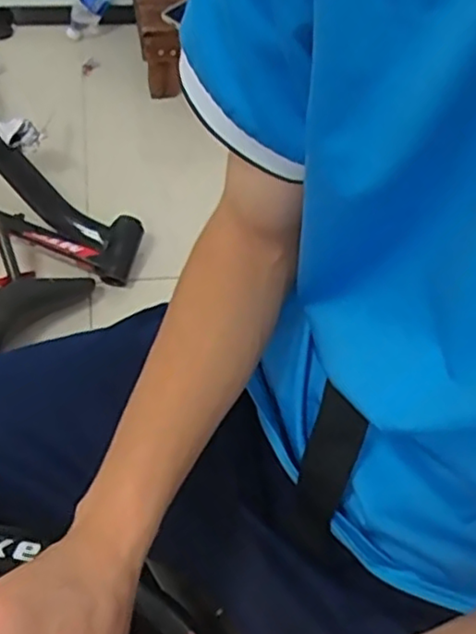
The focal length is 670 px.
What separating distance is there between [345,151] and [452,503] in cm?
25.3

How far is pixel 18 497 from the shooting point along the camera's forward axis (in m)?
0.52

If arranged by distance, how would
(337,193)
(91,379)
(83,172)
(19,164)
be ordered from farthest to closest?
1. (83,172)
2. (19,164)
3. (91,379)
4. (337,193)

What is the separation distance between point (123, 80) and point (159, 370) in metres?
1.25

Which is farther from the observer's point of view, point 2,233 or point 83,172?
point 83,172

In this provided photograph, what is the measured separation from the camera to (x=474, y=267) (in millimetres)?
302

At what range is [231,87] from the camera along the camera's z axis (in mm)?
337

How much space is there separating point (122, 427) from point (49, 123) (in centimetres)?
114.6

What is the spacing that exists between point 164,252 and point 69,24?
721 millimetres

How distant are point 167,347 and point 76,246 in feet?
2.68

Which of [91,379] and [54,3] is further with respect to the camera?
[54,3]

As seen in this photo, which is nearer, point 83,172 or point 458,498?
point 458,498

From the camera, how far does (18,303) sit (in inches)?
41.89

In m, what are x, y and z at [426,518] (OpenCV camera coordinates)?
(0.119, 0.128, 0.436)

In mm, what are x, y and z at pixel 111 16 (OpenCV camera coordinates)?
(-304, -724, 1564)

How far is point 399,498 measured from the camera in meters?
0.44

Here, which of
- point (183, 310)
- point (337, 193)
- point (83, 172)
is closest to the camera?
point (337, 193)

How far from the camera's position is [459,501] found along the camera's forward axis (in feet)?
1.44

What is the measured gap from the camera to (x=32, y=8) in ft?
5.16

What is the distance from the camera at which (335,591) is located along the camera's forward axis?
0.47 m

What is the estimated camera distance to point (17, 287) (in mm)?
1065

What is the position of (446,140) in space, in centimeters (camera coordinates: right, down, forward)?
(8.4, -7.1, 26.9)

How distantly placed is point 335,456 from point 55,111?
1.23 m
